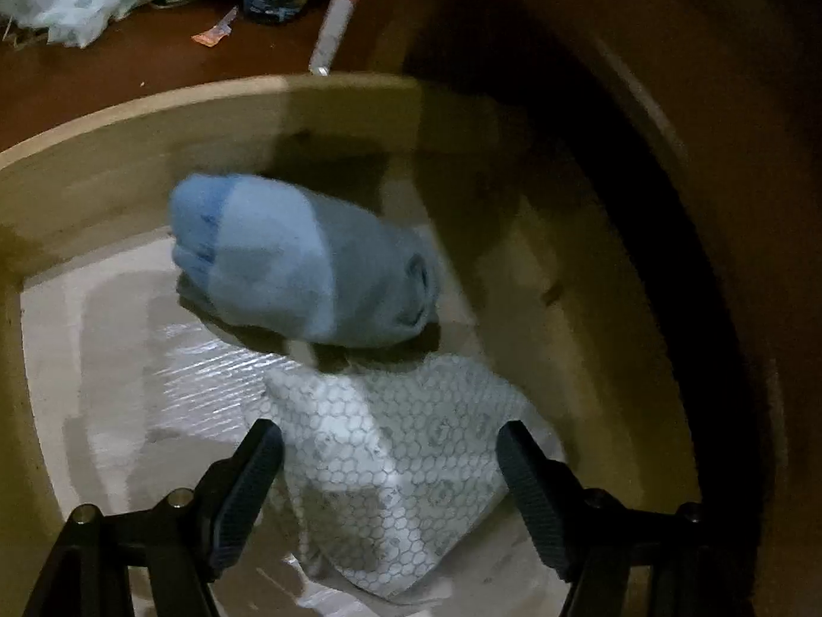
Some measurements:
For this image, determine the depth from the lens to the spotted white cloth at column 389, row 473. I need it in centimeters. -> Along the camera's viewing axis, the spotted white cloth at column 389, row 473 is 12.1 centimeters out.
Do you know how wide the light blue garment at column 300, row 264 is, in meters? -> The light blue garment at column 300, row 264 is roughly 0.052 meters across.
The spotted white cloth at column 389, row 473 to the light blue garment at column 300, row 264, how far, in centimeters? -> The estimated distance from the light blue garment at column 300, row 264 to the spotted white cloth at column 389, row 473 is 7.7 centimeters.
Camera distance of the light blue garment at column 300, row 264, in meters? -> In this image, the depth of the light blue garment at column 300, row 264 is roughly 0.114 meters.
